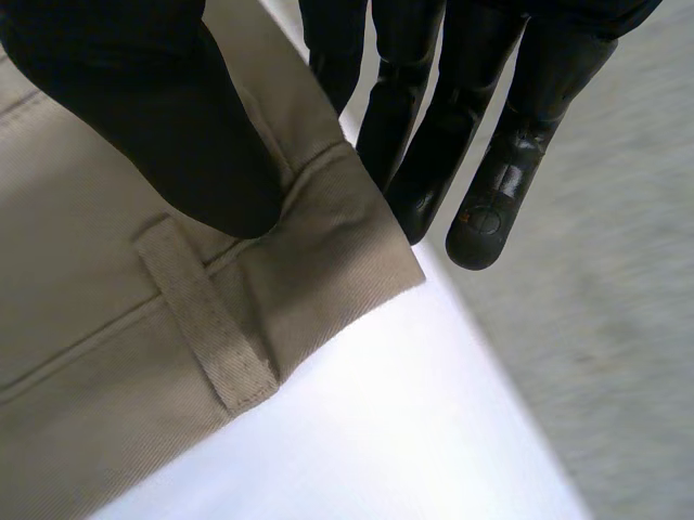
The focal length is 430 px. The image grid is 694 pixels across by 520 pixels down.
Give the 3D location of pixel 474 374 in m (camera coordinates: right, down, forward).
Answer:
(0.167, 0.150, 0.544)

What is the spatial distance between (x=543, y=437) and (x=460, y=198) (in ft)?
1.156

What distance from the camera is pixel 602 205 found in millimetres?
513

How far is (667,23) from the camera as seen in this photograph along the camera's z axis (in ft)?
1.498

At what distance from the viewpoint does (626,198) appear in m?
0.500

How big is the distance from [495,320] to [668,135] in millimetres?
299

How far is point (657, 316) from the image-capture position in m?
0.502

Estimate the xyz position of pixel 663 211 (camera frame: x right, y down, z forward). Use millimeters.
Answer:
(366, -51, 484)

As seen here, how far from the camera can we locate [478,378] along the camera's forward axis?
54.4 cm

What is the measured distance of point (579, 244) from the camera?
0.532 m

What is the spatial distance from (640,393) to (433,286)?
0.931 feet

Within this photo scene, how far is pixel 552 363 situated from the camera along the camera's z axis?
1.874ft

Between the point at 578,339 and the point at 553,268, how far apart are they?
9.8 centimetres

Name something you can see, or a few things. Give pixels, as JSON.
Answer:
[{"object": "shorts", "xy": [108, 347]}]

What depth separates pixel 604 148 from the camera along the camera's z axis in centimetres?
50.3
